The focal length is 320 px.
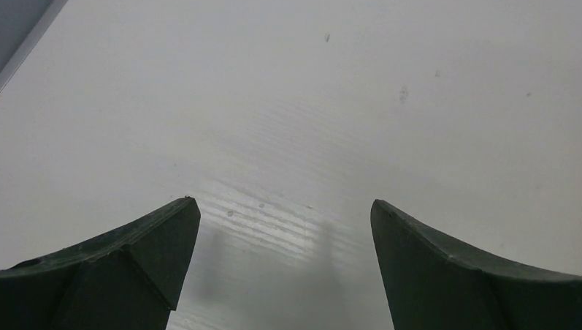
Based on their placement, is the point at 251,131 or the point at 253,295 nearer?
the point at 253,295

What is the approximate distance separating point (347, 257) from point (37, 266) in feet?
0.556

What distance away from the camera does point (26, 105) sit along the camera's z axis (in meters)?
0.219

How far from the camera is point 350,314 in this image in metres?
0.196

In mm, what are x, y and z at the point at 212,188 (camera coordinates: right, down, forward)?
(-52, 16, 213)

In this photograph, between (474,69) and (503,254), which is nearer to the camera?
(503,254)

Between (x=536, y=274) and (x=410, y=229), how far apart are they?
3.8cm

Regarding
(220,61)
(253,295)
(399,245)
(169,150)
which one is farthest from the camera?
(220,61)

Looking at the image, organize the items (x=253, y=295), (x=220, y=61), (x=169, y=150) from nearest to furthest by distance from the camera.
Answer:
1. (x=253, y=295)
2. (x=169, y=150)
3. (x=220, y=61)

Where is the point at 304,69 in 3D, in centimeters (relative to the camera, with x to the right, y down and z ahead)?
(1.1, -7.3, 24.4)

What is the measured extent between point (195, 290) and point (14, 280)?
0.152 m

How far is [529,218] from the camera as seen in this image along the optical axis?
0.223 metres

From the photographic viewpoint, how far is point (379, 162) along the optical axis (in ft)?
0.744

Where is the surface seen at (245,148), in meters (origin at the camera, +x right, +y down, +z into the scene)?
(-0.032, -0.012, 0.222)

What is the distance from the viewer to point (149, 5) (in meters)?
0.250

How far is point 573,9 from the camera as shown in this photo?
28.2cm

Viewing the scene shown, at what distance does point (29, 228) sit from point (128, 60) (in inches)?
5.14

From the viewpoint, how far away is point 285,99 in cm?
23.5

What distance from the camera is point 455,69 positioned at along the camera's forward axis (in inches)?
10.02

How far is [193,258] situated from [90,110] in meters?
0.127

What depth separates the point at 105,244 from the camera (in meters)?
0.089

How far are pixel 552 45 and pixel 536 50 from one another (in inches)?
0.66

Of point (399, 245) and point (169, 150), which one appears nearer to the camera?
point (399, 245)
